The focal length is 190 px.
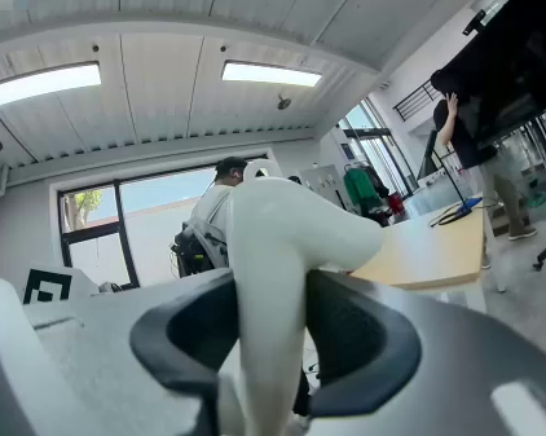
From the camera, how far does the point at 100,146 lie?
2.003 m

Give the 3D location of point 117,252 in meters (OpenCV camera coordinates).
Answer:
(-2.299, 0.619, 2.515)

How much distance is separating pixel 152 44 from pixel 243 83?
3.752 ft

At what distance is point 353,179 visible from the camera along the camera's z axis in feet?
12.710

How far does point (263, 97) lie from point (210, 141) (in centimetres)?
108.0

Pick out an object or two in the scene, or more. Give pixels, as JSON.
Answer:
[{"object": "white soap dish", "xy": [276, 258]}]

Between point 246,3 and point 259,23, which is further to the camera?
point 259,23

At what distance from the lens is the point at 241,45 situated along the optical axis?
4.680 ft

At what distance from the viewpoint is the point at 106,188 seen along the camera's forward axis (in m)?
2.545

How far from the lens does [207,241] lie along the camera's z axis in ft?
2.745

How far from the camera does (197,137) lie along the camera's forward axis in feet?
8.924

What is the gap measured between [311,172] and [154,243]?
2.668 metres

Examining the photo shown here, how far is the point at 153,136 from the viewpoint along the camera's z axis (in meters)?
2.289

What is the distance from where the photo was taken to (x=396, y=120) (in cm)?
537.8

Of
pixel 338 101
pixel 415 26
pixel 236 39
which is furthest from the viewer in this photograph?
pixel 338 101

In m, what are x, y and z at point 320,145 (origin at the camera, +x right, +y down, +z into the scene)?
(1.035, -1.549, 3.931)

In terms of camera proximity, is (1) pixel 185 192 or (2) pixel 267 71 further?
(1) pixel 185 192

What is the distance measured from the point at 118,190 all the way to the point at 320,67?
3517 millimetres
